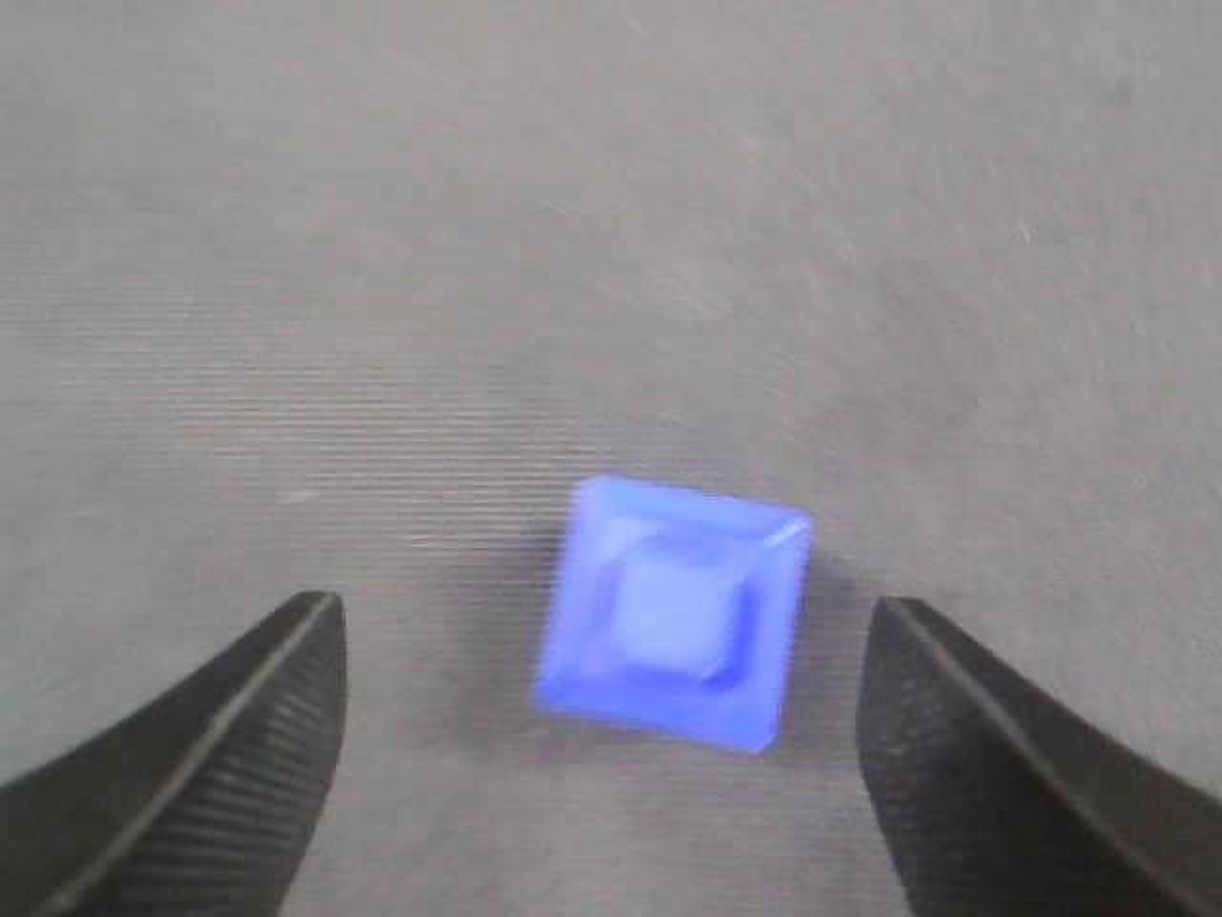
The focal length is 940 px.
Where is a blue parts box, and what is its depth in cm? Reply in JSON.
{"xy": [676, 597], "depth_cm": 17.5}
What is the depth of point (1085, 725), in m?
0.09
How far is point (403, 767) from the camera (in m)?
0.26
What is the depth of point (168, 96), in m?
0.30
